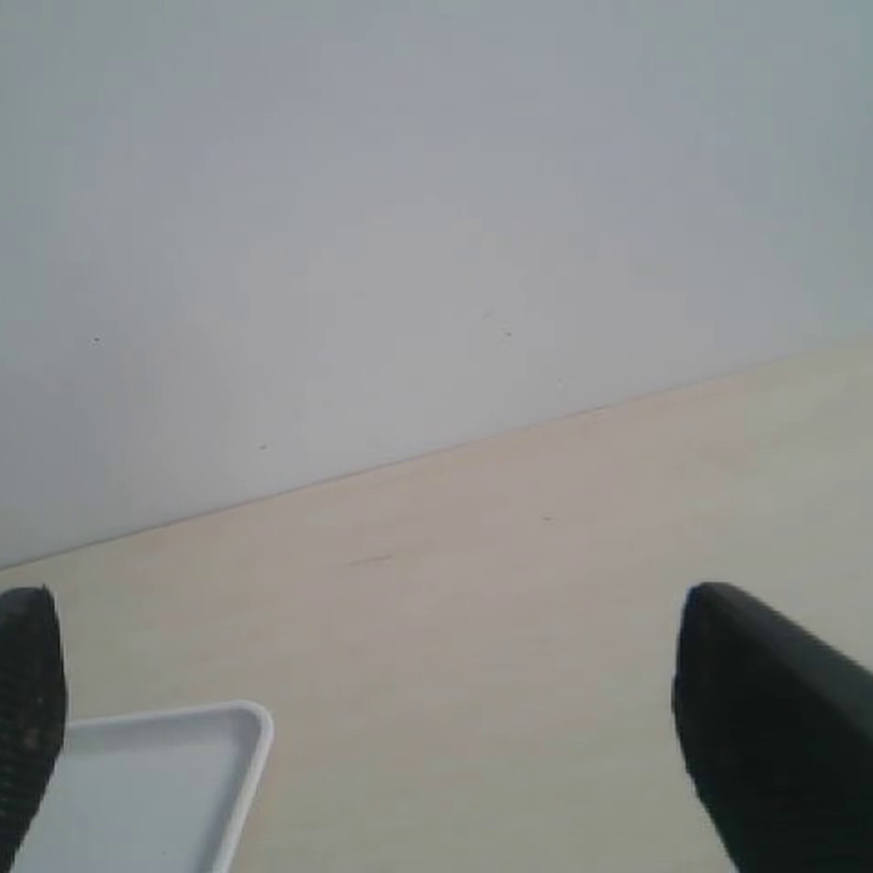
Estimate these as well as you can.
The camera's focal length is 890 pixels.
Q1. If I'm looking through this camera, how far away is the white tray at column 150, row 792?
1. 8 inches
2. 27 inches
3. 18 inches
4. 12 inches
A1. 3

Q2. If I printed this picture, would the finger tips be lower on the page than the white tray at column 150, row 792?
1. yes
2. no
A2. 2

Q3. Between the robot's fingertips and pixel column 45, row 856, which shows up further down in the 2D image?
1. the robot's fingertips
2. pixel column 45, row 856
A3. 2

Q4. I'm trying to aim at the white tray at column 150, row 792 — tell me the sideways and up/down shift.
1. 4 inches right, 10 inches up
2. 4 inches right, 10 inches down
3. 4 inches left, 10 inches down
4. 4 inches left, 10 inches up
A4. 3

